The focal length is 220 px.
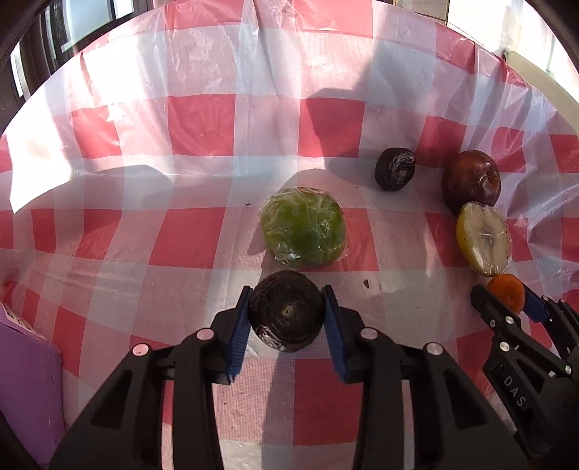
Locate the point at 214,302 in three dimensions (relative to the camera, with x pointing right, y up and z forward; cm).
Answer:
(-4.6, -4.0, 12.9)

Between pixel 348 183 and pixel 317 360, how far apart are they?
0.429ft

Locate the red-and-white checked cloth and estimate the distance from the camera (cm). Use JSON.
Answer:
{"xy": [203, 119], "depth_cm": 12.9}

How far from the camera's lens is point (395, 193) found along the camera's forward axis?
0.17 meters

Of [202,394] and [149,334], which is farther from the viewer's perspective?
[149,334]

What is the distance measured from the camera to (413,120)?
0.13 metres

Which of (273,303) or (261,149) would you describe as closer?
(273,303)

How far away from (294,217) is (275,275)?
36 mm

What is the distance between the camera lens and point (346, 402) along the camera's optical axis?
0.10 metres

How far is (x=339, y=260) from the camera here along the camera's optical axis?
0.14 metres

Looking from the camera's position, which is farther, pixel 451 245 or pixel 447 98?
pixel 451 245

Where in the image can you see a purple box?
(25, 391)

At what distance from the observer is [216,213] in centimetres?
16.5

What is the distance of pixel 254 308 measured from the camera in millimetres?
100

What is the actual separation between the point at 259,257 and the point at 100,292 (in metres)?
0.14

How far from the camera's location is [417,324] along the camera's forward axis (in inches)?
4.59

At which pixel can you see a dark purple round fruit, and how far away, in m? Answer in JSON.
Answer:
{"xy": [286, 320], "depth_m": 0.096}

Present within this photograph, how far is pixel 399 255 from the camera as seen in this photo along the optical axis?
0.473 feet

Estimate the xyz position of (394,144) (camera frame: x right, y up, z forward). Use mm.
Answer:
(81, 71, 146)

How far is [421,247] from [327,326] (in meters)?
0.10
